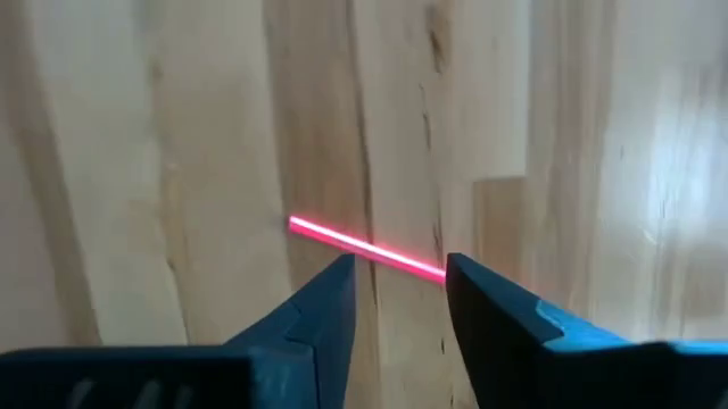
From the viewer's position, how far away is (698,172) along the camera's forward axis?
0.235 meters

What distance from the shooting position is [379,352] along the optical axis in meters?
0.209

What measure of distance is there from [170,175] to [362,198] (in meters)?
0.090

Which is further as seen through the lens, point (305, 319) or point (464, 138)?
point (464, 138)

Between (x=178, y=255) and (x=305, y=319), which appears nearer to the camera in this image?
(x=305, y=319)

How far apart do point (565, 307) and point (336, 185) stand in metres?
0.167

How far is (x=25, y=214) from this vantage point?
15.6 centimetres

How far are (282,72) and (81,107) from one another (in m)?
0.085

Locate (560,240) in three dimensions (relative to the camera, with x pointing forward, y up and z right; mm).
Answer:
(221, -21, 114)

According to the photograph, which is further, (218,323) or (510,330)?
(218,323)

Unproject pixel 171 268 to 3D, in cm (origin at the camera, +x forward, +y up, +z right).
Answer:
(17.4, -3.0, -9.5)

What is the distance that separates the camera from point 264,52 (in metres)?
0.164

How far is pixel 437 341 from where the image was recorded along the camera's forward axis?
0.216 meters

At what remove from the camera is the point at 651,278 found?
244 mm

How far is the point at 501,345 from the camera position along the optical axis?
0.233 ft

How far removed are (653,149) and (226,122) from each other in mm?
244

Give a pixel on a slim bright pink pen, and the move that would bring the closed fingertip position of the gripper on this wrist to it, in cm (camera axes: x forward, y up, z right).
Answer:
(365, 247), offset (8.5, -0.3, -1.3)

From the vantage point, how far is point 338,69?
0.173m
